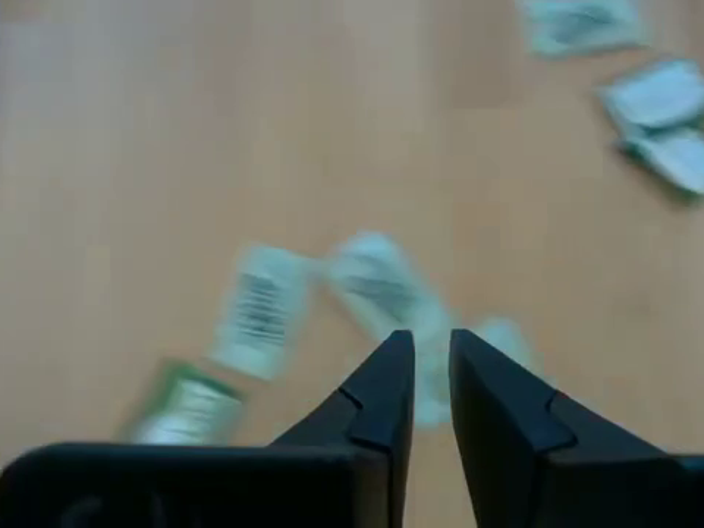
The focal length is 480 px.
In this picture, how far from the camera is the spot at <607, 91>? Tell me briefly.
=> Its depth is about 0.242 metres.
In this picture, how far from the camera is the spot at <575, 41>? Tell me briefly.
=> Its depth is about 0.249 metres.
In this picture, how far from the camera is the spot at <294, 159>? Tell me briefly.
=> Its depth is about 0.242 metres.
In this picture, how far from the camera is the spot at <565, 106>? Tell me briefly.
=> Its depth is about 0.242 metres.
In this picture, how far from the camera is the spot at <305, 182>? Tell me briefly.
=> Its depth is about 0.239 metres.
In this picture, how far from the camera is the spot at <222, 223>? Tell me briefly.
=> Its depth is about 0.236 metres.
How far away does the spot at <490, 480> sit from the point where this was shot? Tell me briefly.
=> Maybe 0.073 metres.
